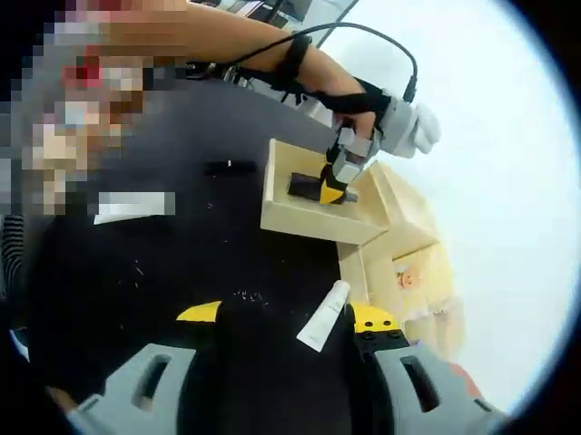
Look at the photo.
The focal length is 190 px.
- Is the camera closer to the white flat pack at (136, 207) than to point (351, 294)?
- yes
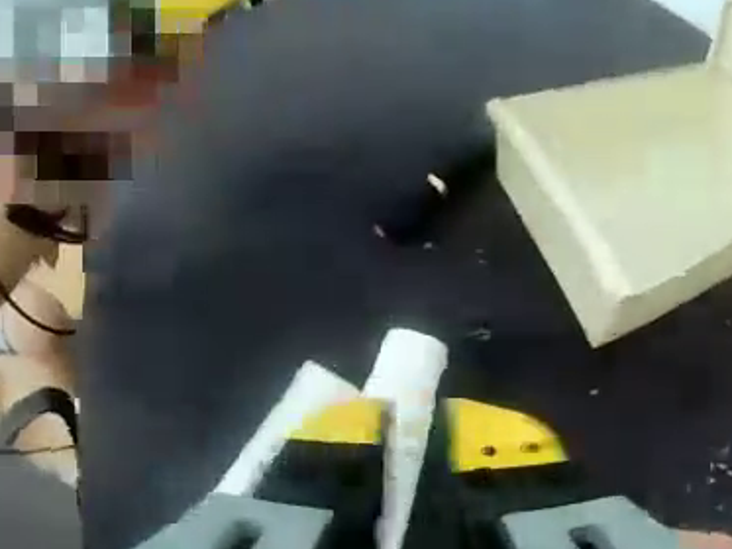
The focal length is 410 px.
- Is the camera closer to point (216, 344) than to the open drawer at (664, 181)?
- no
